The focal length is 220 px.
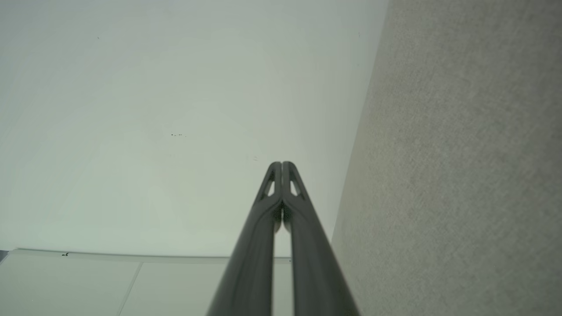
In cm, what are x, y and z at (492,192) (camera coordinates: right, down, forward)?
(13.5, 2.3, 13.1)

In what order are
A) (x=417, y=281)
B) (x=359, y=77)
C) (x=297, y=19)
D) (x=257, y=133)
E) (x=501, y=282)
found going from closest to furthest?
(x=501, y=282) → (x=417, y=281) → (x=297, y=19) → (x=359, y=77) → (x=257, y=133)

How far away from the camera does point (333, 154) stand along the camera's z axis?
69.2cm

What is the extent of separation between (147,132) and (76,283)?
2.079ft

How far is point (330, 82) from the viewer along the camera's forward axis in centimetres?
57.2

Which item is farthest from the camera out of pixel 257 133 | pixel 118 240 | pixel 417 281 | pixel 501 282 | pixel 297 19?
pixel 118 240

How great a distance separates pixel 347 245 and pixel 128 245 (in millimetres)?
906

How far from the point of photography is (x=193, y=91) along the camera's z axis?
1.898 feet

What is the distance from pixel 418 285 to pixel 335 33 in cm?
51.7

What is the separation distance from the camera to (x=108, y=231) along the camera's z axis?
82.7 cm

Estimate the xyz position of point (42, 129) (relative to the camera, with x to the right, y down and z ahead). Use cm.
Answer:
(-72.2, -7.9, 61.5)

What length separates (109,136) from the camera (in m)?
0.63

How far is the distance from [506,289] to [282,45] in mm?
550

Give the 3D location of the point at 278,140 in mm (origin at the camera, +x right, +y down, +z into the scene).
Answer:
(-5, -48, 660)

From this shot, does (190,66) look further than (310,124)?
No

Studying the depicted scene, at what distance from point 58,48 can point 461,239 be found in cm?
84.7

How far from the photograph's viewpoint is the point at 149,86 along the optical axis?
568 millimetres

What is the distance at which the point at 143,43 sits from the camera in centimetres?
51.7

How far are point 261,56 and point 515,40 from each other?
0.49 m

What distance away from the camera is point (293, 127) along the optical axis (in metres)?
0.64

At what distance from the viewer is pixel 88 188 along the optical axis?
73.0cm

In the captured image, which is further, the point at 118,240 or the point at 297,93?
the point at 118,240

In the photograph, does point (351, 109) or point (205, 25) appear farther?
point (351, 109)
